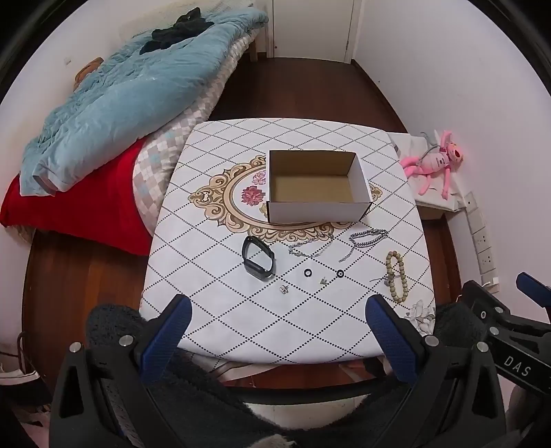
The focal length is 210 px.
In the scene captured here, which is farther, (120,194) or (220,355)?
(120,194)

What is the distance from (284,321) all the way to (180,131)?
1.752ft

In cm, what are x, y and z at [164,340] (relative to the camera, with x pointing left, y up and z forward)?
(5.0, -4.8, 7.6)

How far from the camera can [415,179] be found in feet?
2.435

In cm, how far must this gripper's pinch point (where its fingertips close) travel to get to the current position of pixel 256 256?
22.7

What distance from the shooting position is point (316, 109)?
1.226 m

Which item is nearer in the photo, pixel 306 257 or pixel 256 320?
pixel 256 320

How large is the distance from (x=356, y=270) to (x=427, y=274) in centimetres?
16.0

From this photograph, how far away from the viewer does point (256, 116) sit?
117.6 centimetres

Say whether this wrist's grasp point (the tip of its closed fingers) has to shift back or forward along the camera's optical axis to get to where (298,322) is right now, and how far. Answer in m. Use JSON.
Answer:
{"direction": "forward", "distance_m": 0.179}

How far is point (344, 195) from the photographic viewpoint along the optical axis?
1.319 feet

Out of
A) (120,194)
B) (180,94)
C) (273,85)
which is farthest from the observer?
(273,85)

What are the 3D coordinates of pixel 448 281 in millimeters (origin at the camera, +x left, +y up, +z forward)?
(-807, -221, 733)

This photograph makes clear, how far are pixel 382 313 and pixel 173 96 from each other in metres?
0.632

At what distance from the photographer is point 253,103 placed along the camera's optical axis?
125.0 cm

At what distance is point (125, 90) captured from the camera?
13.96 inches

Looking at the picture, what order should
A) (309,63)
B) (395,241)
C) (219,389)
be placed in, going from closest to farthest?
(219,389) < (395,241) < (309,63)

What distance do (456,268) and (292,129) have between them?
905 mm

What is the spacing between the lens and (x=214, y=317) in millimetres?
310

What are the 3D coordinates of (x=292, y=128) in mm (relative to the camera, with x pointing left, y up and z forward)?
(-39, 269, 492)

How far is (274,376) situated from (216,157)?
0.705 meters

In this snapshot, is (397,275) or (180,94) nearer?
(397,275)

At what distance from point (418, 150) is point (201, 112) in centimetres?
94.4

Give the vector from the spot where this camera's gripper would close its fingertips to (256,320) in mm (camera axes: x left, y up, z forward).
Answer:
(33, -100, 180)

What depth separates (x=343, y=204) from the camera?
0.324 metres

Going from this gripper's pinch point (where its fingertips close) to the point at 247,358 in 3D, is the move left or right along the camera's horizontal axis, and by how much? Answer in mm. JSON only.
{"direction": "left", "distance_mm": 47}

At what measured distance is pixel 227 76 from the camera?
27.97 inches
